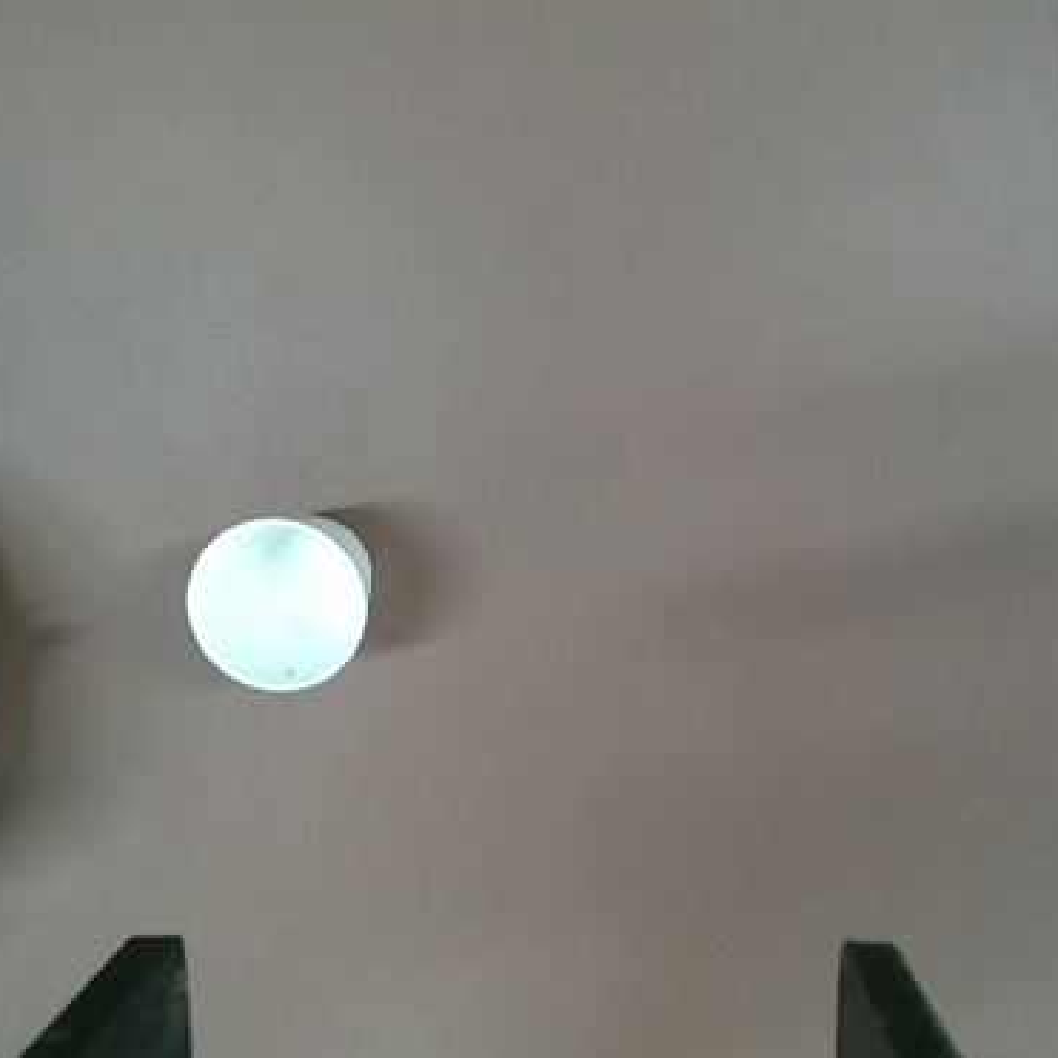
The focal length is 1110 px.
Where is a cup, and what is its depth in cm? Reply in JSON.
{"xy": [278, 586], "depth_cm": 47.9}
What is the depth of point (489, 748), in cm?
57.9
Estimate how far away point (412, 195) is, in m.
0.53
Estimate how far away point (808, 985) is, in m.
0.61
